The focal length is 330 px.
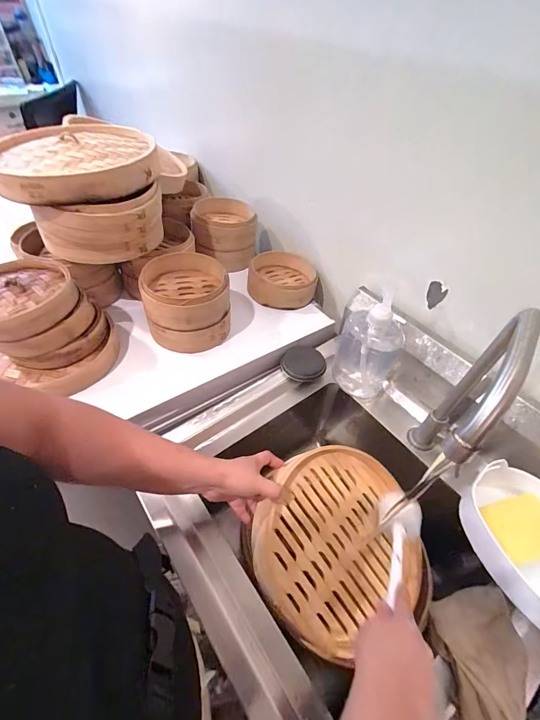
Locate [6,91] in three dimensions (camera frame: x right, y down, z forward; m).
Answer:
(-1.227, -1.250, 1.545)

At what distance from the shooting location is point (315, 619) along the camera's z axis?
0.41 meters

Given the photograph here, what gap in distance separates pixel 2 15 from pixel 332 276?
7.851ft

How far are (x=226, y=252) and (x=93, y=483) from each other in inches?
21.08

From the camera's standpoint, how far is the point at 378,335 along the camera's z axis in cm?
50.3

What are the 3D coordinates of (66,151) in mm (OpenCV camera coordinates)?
(-298, -306, 488)

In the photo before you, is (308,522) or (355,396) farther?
(355,396)

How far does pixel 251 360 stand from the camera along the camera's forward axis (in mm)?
594

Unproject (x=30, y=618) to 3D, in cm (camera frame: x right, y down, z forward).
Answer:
(-20.2, 21.8, 28.0)

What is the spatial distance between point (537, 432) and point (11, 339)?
0.71 meters

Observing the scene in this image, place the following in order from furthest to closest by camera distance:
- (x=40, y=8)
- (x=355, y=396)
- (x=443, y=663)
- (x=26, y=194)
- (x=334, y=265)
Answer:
(x=40, y=8) → (x=334, y=265) → (x=355, y=396) → (x=26, y=194) → (x=443, y=663)

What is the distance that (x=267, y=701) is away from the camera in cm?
33.1

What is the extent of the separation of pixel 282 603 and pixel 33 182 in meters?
0.61

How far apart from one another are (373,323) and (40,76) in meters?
2.27

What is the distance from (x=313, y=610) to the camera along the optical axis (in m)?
0.42

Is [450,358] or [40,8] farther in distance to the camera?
[40,8]

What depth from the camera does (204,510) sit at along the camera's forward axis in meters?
0.48

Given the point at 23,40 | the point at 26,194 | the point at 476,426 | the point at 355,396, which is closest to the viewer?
the point at 476,426

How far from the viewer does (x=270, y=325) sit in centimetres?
64.9

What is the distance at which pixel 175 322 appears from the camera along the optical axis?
1.735ft

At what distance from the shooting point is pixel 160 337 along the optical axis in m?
0.57

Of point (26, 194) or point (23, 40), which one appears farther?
point (23, 40)

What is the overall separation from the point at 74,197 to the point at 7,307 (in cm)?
17.3
